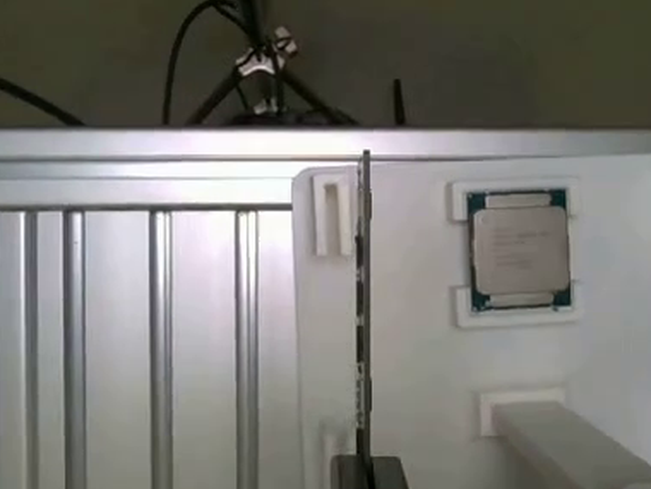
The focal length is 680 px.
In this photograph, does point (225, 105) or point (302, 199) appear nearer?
point (302, 199)

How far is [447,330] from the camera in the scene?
309 mm

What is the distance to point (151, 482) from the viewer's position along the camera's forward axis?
31.2 centimetres

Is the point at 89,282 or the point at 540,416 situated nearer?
the point at 540,416

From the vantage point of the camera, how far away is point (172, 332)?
31.1 cm

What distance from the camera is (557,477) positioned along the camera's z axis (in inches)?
9.04

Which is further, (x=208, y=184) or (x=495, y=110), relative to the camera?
(x=495, y=110)

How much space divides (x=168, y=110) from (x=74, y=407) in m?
0.91

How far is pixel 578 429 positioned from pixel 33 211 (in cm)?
25.1

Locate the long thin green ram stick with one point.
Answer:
(364, 321)

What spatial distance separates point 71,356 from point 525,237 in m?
0.21

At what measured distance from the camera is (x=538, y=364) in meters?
0.31

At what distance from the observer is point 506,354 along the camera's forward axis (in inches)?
12.21

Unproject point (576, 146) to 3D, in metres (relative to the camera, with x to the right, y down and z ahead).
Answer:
(0.117, -0.046, 0.315)

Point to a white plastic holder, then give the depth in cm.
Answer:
(422, 369), 30.9 cm

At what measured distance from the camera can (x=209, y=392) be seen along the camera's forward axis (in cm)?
31.2

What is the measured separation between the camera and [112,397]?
31.0 centimetres

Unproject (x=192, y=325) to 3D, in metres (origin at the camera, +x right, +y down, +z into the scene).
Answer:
(-0.061, 0.037, 0.312)

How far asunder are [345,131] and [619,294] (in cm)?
14.7
